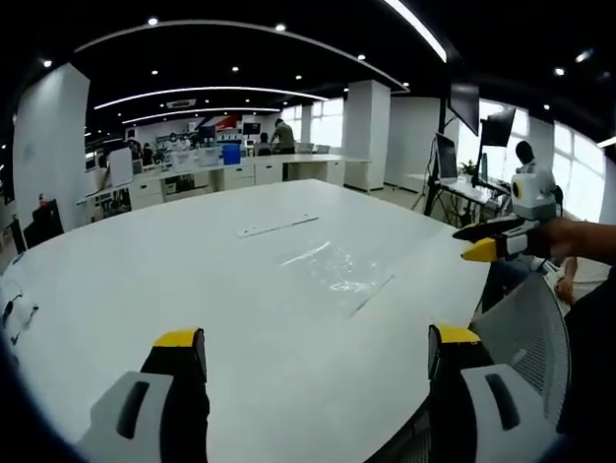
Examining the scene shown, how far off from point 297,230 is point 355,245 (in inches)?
7.49

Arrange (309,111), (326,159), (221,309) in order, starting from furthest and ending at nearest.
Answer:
1. (309,111)
2. (326,159)
3. (221,309)

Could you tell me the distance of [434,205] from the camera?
1.007 metres

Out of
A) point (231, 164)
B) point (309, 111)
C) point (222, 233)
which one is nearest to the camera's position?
point (222, 233)

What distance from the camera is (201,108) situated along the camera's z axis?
16.469 feet

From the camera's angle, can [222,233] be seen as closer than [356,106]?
Yes

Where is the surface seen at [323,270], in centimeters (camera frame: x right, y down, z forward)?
(3.4, 8.6, 45.9)

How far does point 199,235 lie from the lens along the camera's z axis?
1.928 feet

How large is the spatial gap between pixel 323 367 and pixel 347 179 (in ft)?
14.748

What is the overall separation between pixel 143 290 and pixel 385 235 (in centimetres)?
68.8

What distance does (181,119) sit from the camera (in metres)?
5.063

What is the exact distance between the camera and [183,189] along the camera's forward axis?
3929mm

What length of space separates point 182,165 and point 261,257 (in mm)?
2075

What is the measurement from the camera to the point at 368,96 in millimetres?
3660

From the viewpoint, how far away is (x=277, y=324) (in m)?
0.312

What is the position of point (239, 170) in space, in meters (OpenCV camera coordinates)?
(-0.821, -0.724, 2.333)

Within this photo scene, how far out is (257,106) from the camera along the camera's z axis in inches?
237.16

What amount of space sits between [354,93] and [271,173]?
3.114 meters

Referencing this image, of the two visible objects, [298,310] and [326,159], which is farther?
[326,159]

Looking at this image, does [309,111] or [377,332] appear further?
[309,111]

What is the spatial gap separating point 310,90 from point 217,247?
18.873ft

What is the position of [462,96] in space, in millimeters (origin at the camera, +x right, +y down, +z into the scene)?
(699, -626, 601)

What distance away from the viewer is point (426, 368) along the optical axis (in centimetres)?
21.9
